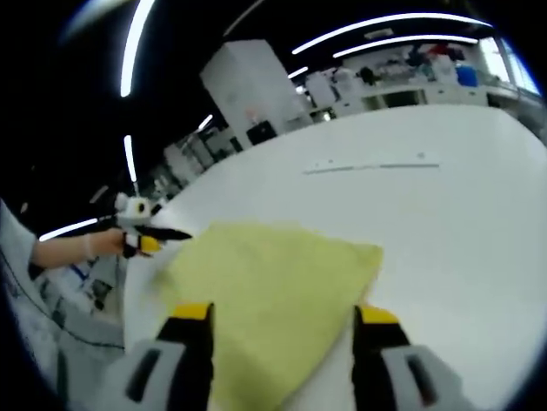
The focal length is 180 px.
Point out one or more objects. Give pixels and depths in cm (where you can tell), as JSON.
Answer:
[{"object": "broad white table", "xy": [446, 187]}, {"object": "flat yellow-green terry cloth garment", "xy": [270, 287], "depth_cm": 18.2}]

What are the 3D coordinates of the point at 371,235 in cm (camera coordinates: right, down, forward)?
(10.7, 3.1, 17.7)

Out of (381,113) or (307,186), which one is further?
(381,113)

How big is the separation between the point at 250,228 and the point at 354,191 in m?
0.185

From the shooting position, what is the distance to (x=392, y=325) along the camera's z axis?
2.58 inches

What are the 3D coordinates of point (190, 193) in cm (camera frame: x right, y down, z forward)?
(-56.3, -8.8, 115.6)

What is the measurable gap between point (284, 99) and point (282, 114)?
33.3cm

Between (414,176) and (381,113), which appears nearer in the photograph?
(414,176)

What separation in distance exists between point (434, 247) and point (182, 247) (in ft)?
1.633

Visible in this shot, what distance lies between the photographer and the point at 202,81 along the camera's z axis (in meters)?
2.701

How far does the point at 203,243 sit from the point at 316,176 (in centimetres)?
28.1

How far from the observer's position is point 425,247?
0.411 ft

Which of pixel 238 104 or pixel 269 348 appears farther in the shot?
pixel 238 104

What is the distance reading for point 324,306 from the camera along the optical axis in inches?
5.28

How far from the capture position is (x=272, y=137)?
2.639 meters

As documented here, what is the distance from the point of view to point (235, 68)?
2237 mm

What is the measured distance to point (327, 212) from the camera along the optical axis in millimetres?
252

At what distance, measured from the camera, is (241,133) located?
3052mm
